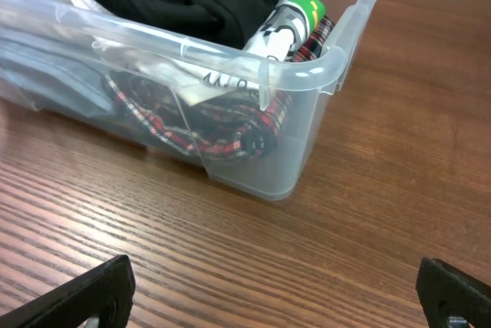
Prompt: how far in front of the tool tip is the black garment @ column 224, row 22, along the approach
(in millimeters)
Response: about 144 mm

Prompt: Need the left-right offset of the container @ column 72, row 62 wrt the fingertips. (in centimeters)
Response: 15.4 cm left

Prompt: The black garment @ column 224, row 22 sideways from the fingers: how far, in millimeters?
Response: 40 mm left

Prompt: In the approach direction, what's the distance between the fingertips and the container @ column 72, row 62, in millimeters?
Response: about 151 mm

